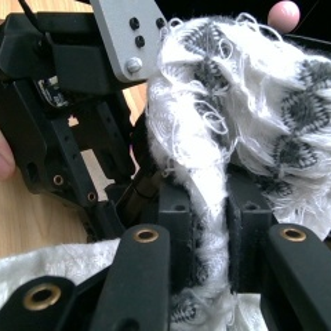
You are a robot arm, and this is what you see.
Camera-to-point (164, 210) range, in centimetres? Use a full sentence. Answer: Measured from the camera, point (164, 210) is 7.7 cm away.
Camera-to-point (57, 225) range, in centimetres? Use a full sentence. Answer: Measured from the camera, point (57, 225) is 20.9 cm away.
Camera-to-point (38, 64) range, in centimetres? Use a full sentence. Answer: Measured from the camera, point (38, 64) is 15.5 cm away.
Camera-to-point (174, 137) range, in centimetres? Use a full sentence. Answer: Measured from the camera, point (174, 137) is 8.7 cm away.
Camera-to-point (259, 210) range, in centimetres? Use a full sentence. Answer: Measured from the camera, point (259, 210) is 7.4 cm away.
Camera-to-point (109, 208) range, in centimetres? Use a full sentence. Answer: Measured from the camera, point (109, 208) is 18.1 cm away.
Please report the distance between the lens and point (1, 138). Give it in centimetres. Use a full sentence. Answer: Along the camera's viewing axis, point (1, 138) is 17.0 cm out.
